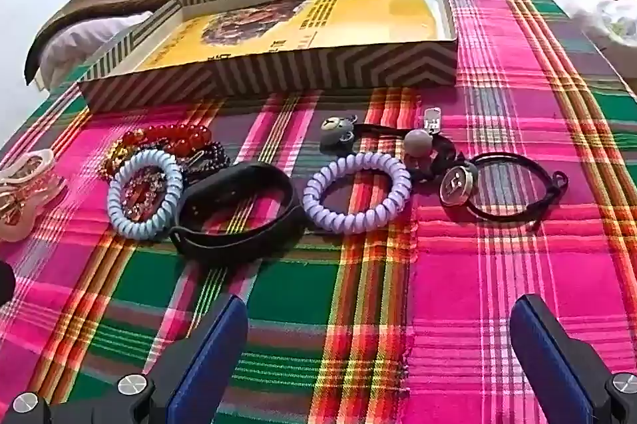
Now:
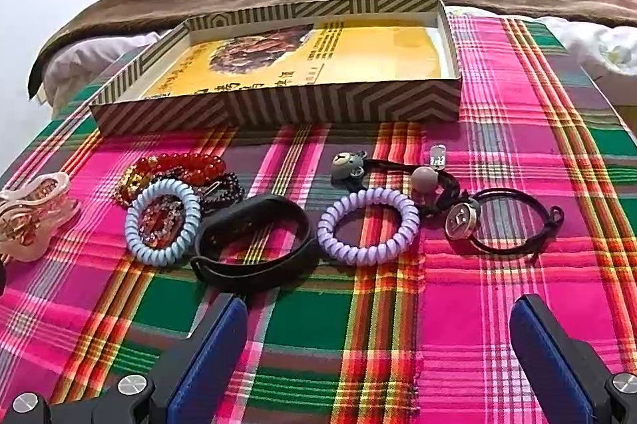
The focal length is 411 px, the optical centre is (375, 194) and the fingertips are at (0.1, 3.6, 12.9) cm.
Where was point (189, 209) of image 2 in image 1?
[171, 179]
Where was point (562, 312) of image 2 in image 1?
[568, 285]
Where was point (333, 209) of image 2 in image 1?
[320, 175]
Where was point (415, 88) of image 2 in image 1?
[409, 50]
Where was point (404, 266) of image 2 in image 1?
[394, 234]
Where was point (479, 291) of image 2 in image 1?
[476, 261]
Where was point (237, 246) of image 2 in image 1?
[220, 217]
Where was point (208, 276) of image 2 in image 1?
[188, 248]
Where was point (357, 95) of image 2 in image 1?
[348, 59]
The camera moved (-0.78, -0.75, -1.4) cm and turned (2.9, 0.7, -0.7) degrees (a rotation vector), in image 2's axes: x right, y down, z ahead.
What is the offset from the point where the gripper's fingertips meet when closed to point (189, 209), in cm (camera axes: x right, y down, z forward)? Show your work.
Match in image 1: (171, 179)
Lens distortion: too large to triangulate
Estimated depth ≈ 21.6 cm
Right of the camera ≈ -10.6 cm
Down from the camera ≈ 0.9 cm
Offset = (right, down, depth) − fingertips = (-10.6, 0.9, 21.6) − (0.1, 3.6, 12.9) = (-10.7, -2.7, 8.7) cm
Between the fingers? no
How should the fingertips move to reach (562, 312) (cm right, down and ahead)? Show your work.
Match in image 1: (568, 285)
Lens distortion: too large to triangulate
Estimated depth ≈ 17.3 cm
Right of the camera ≈ 8.8 cm
Down from the camera ≈ 5.6 cm
Offset = (right, down, depth) − fingertips = (8.8, 5.6, 17.3) − (0.1, 3.6, 12.9) = (8.7, 2.0, 4.4) cm
Between the fingers? no
